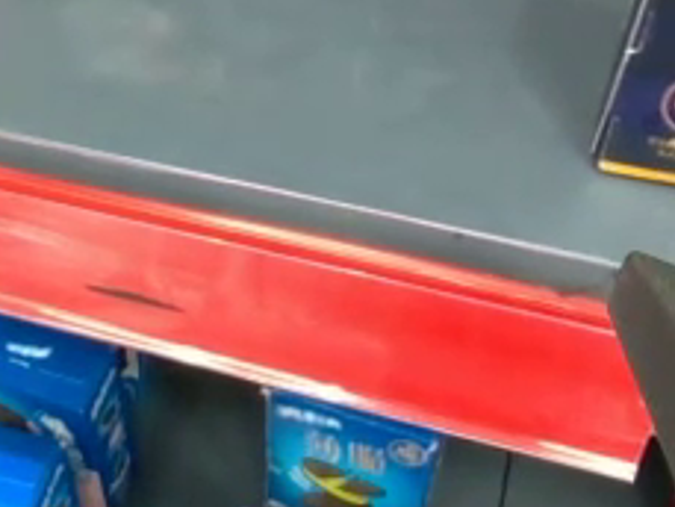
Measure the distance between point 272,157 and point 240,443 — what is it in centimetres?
46.2

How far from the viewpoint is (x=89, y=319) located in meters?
0.257

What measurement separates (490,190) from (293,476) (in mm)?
387

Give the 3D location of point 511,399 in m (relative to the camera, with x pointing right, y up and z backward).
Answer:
(0.041, -0.035, -0.238)

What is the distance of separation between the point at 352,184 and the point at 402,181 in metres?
0.013

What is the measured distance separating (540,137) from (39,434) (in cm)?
36.2

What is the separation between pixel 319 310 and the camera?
0.241 metres

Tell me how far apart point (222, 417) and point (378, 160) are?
0.474m

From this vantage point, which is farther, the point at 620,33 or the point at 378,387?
the point at 620,33

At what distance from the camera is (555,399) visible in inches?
9.29

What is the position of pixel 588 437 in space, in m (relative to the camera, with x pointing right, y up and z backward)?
(0.058, -0.044, -0.238)

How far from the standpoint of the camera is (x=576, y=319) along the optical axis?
0.227 m

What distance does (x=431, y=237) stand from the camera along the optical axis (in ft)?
0.779

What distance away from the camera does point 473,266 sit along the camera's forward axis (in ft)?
0.776

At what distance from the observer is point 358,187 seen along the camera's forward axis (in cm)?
24.5

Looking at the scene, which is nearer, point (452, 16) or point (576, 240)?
point (576, 240)

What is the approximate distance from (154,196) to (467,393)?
93 mm

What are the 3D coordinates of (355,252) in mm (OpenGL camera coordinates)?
(3, 0, -235)

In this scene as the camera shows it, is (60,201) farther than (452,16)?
No

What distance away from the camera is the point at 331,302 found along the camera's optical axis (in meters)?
0.239

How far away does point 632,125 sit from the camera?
0.241 meters
